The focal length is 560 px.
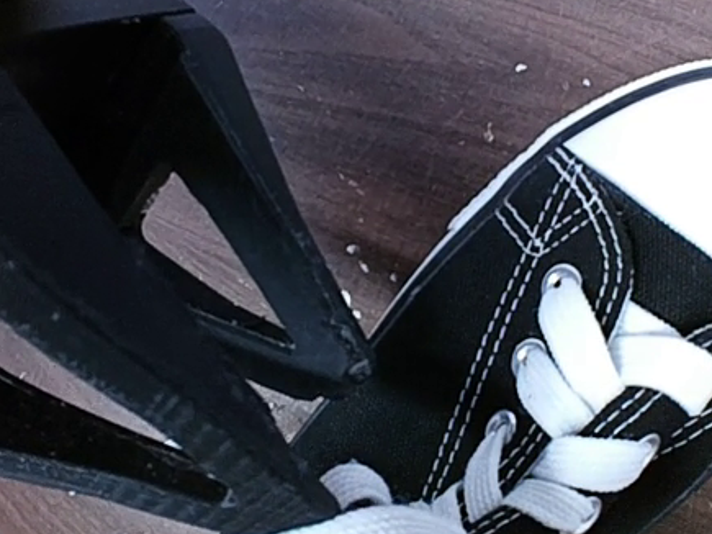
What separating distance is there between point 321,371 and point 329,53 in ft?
0.411

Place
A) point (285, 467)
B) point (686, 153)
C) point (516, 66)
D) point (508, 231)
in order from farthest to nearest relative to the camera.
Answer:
point (516, 66)
point (508, 231)
point (686, 153)
point (285, 467)

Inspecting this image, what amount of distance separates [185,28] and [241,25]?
130 millimetres

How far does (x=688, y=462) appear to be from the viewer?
96 millimetres

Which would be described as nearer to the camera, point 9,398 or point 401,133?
point 9,398

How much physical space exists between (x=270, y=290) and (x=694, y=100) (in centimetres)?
10.1

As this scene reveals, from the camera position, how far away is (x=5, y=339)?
0.752ft

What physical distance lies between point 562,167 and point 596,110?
19 millimetres

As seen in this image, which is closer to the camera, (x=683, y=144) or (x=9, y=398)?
(x=9, y=398)

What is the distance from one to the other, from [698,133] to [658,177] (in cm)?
1.5

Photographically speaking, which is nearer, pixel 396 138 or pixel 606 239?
pixel 606 239

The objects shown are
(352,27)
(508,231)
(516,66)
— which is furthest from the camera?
(352,27)

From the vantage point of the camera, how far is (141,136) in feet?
0.324

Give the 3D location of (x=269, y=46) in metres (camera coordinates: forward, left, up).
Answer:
(0.201, 0.034, 0.085)

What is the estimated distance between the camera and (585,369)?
9.7cm

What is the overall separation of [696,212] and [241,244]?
0.298ft

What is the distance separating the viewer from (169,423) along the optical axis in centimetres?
6.4

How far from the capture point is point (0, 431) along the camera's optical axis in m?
0.072

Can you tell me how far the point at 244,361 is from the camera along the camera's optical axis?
0.114m

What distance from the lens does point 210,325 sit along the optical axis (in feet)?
0.367

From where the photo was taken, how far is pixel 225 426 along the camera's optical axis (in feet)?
0.215

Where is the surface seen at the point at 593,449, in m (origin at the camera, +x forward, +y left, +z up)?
(0.089, -0.042, -0.033)

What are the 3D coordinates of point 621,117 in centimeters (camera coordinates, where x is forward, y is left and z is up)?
(11.4, -6.1, 3.4)
